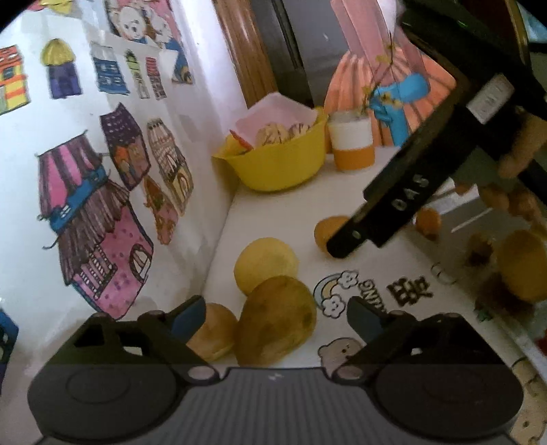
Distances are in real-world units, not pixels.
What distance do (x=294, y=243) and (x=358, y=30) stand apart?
714mm

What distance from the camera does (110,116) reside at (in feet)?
0.46

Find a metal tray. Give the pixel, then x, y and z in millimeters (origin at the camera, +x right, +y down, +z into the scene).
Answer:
(458, 236), at (198, -1, 222)

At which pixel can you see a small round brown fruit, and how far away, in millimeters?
(212,337), 162 millimeters

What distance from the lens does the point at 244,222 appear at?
379 mm

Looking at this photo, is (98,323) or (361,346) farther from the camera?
(361,346)

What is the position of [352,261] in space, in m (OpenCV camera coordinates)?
(0.077, 0.024, 0.246)

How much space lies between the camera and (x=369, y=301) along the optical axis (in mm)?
197

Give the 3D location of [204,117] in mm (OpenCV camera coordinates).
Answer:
(-130, -219, 418)

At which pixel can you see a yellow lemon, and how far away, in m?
(266, 265), 0.204 m

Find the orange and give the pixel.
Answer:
(328,229)

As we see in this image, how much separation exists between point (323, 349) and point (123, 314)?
0.461ft

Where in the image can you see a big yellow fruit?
[519,270]

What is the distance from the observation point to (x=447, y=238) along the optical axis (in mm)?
225

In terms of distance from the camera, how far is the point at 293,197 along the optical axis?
404 mm

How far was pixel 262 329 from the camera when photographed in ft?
0.50

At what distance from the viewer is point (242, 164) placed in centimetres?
38.6

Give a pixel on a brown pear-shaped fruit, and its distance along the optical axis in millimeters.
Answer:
(277,320), 152 millimeters

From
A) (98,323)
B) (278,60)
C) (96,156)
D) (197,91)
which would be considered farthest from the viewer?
(278,60)

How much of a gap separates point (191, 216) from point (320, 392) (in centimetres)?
25.0

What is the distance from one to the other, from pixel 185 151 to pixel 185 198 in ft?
0.25

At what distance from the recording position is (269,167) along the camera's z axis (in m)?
0.38

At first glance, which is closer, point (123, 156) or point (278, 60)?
point (123, 156)
